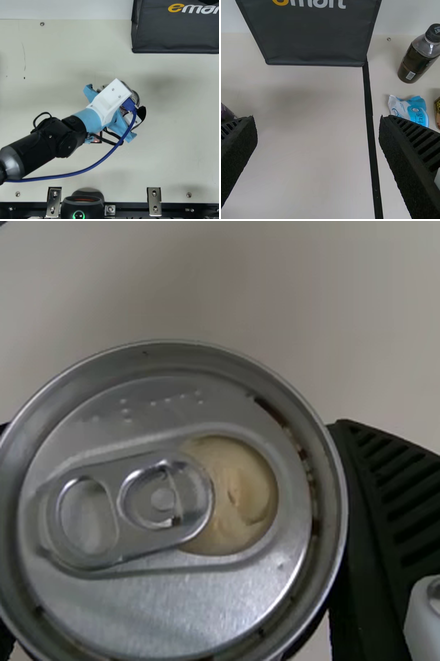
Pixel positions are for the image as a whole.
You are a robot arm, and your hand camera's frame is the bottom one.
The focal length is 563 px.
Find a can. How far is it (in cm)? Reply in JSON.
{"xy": [125, 591], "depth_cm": 8.4}
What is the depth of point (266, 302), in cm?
27.1
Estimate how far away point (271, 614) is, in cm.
8.4
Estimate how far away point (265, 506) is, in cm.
9.1
